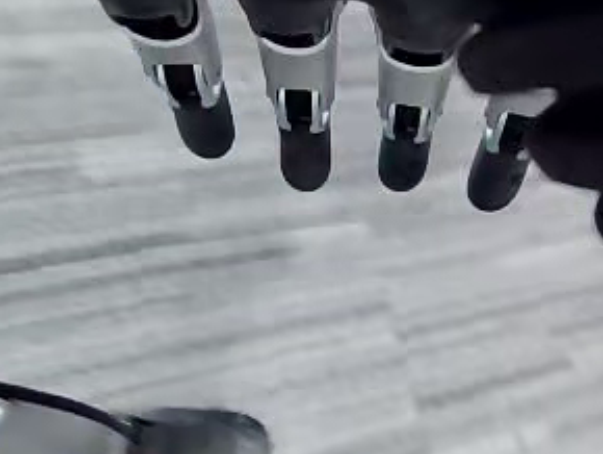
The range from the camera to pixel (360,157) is 0.621 m.
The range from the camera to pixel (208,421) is 0.491 m.
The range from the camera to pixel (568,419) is 0.556 m.
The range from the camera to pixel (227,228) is 0.590 m.
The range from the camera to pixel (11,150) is 0.595 m.
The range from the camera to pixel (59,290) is 0.562 m.
